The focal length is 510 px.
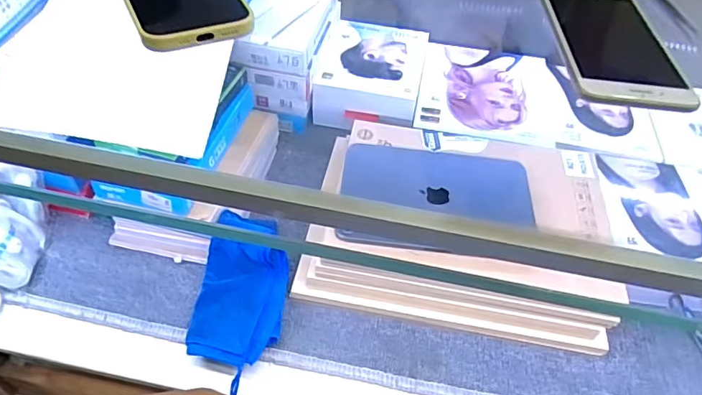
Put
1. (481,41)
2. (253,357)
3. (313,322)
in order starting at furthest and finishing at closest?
(481,41)
(313,322)
(253,357)

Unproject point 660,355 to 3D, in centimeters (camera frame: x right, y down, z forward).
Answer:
(30.7, 15.7, 50.7)

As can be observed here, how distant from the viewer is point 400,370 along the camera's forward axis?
0.48 m

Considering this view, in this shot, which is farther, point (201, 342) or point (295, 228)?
point (295, 228)

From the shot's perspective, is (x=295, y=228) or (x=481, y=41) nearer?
(x=295, y=228)

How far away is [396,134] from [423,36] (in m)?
0.24

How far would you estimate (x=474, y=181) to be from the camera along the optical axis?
53.7cm

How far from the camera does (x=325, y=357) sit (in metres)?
0.49

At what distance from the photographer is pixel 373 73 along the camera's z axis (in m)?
0.68

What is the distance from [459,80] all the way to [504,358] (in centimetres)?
38.2

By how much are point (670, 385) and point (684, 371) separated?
24mm

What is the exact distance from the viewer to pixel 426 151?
1.871 feet

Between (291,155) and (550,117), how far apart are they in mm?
341

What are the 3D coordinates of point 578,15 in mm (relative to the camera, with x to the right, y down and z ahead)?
(338, -270, 760)

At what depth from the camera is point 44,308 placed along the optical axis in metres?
0.51

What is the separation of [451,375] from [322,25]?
18.13 inches

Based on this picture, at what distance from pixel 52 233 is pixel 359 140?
34.9 centimetres

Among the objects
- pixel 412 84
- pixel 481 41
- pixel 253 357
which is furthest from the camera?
pixel 481 41

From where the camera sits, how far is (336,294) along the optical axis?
52.0cm

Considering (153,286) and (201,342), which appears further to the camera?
(153,286)

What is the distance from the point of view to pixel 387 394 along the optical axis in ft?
1.54

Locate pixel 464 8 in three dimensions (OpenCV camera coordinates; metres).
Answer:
(0.178, -0.297, 0.809)

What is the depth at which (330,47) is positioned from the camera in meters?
0.71
